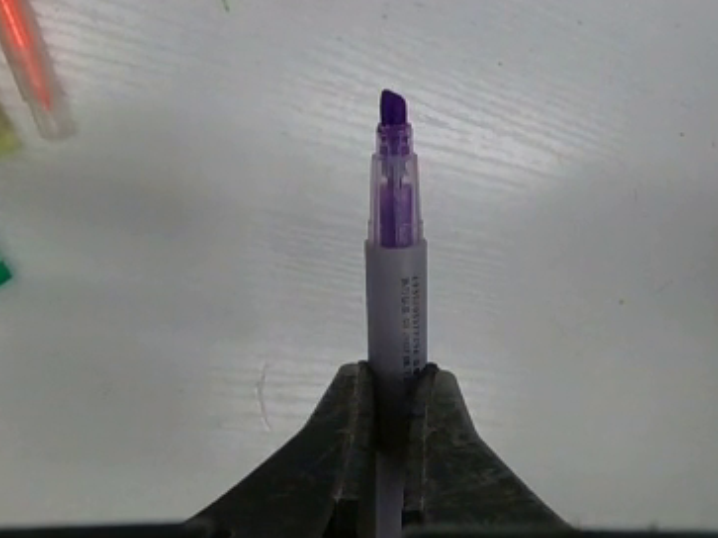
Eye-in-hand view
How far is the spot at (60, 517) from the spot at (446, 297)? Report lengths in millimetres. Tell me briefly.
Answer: Around 133 mm.
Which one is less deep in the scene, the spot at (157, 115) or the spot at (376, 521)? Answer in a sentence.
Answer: The spot at (376, 521) is the nearer one.
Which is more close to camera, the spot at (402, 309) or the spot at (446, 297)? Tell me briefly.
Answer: The spot at (402, 309).
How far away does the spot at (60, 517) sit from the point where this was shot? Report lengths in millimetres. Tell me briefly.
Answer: About 229 mm from the camera.
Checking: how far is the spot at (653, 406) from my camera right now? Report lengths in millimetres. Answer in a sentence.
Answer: I'd estimate 289 mm.
